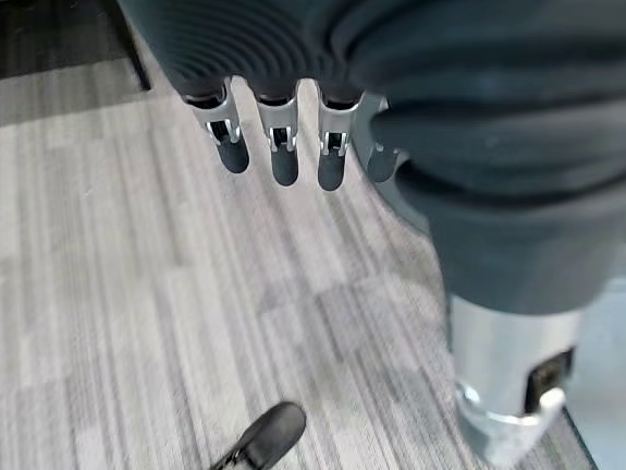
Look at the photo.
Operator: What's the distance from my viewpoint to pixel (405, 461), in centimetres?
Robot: 53.5 cm.
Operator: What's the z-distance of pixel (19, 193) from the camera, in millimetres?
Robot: 689 mm.
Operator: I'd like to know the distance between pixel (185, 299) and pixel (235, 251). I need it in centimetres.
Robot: 12.4 cm.
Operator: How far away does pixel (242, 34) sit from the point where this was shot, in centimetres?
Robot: 6.9 cm.
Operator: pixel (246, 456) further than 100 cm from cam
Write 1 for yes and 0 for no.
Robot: 0
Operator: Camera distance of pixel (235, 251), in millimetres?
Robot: 660 mm.
